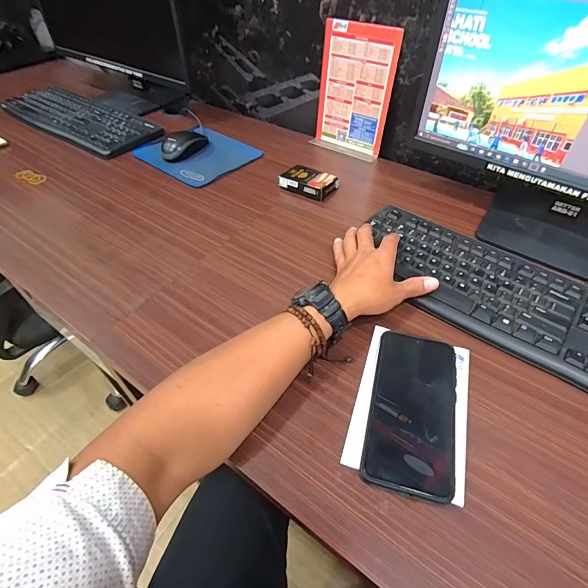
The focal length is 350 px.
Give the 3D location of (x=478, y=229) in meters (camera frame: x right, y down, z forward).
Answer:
(0.287, -0.100, 0.541)

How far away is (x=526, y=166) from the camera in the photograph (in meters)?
0.48

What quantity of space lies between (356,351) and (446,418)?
11.3 centimetres

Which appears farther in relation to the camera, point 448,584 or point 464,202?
point 464,202

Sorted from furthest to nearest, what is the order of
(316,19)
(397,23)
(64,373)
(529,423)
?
1. (64,373)
2. (316,19)
3. (397,23)
4. (529,423)

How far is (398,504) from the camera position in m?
0.30

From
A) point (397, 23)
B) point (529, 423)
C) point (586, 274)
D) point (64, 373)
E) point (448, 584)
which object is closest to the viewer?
point (448, 584)

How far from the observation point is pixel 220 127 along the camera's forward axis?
0.82m

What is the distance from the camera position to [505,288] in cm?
43.5

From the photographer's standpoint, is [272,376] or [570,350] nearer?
[272,376]

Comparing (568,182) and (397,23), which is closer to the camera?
(568,182)

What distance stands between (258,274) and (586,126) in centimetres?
45.2

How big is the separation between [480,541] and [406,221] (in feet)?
1.31

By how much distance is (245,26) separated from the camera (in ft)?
2.47

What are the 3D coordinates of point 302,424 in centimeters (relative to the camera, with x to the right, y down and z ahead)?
(0.9, 12.9, 35.1)

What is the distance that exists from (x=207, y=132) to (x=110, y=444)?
2.266ft

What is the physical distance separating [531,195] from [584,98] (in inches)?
7.70

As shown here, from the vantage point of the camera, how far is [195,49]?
866 millimetres

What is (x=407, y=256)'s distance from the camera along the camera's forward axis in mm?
481

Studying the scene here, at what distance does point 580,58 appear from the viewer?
392 millimetres

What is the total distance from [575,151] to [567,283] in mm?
171

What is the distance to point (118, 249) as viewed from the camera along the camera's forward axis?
0.54 m

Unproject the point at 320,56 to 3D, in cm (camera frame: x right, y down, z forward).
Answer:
(5.2, -46.5, 68.6)
